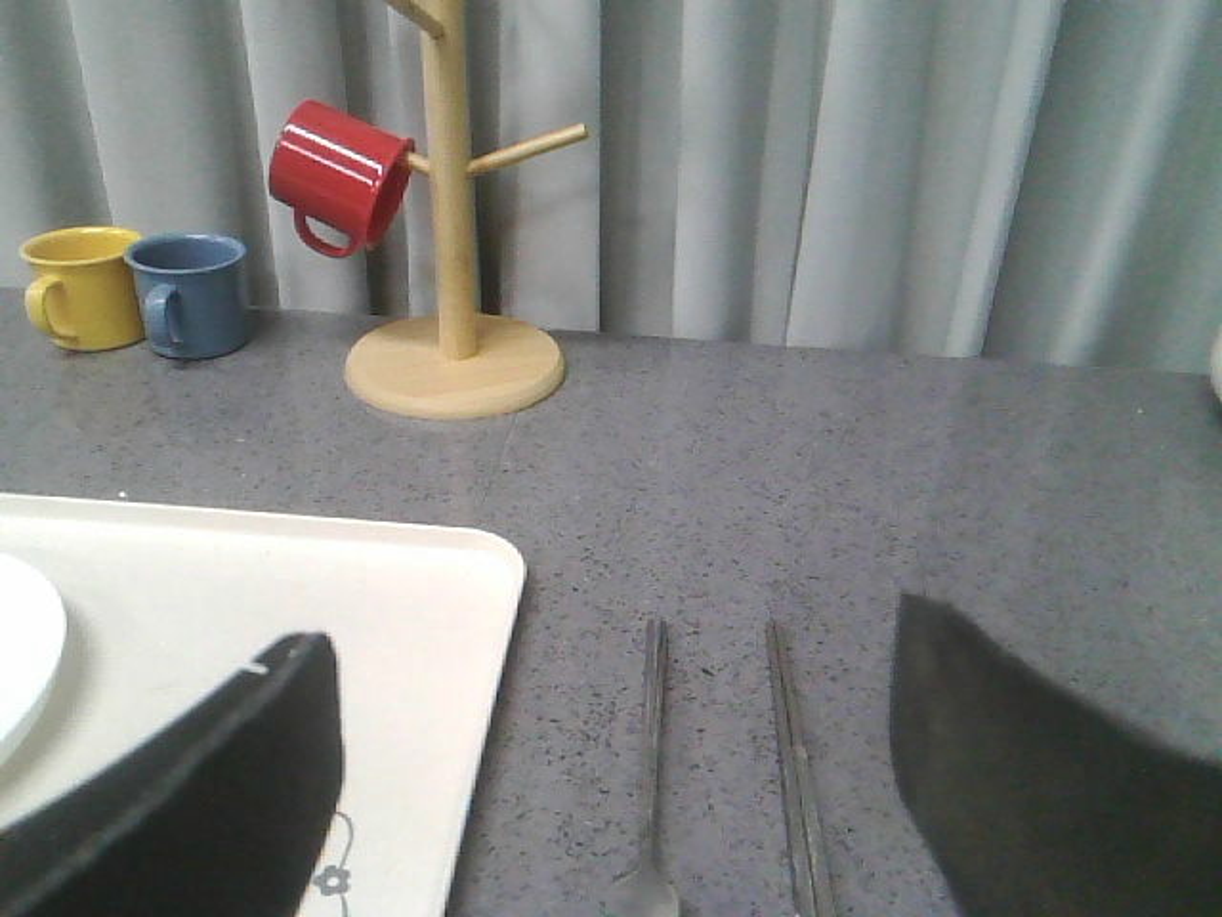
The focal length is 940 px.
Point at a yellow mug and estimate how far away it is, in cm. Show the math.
Pixel: (83, 304)
Edge pixels: (79, 227), (86, 349)
Apparent size = sqrt((86 - 79)**2 + (349 - 227)**2) = 122 px
Physical size ~ 9.1 cm
Depth = focal length * physical size / apparent size = 940 * 9.1 / 122 = 70.1 cm
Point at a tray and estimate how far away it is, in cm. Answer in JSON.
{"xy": [176, 593], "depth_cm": 43.9}
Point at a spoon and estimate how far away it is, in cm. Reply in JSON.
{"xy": [631, 889], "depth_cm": 32.2}
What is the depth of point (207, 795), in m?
0.082
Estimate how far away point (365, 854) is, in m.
0.327
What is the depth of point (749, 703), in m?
0.396
